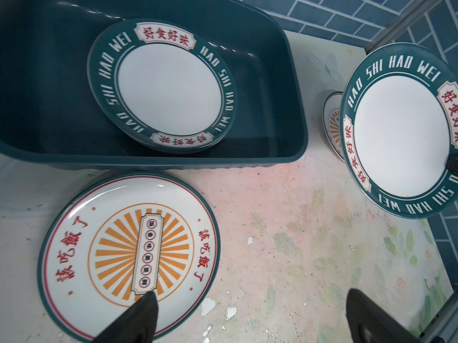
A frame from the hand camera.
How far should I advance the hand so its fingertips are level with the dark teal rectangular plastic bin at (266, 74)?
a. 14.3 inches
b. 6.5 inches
a
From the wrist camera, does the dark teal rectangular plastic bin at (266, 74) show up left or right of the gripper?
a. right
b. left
a
